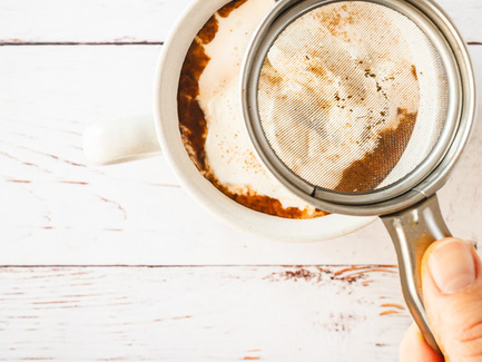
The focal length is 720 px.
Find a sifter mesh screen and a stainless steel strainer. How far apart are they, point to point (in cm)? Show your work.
Sifter mesh screen: pixel (353, 96), depth ≈ 23.9 cm
Stainless steel strainer: pixel (358, 98), depth ≈ 23.9 cm
Offset across the image ≈ 0.2 cm
Depth offset = 23.9 - 23.9 = 0.0 cm
Distance = √(offset across the image² + depth offset²) = √(0.2² + 0.0²) = 0.2 cm
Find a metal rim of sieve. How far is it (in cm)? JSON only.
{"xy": [446, 55], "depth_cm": 23.1}
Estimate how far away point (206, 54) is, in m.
0.251
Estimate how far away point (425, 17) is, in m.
0.230
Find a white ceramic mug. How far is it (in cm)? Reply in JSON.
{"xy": [168, 128], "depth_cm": 24.0}
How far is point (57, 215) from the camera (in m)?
0.292
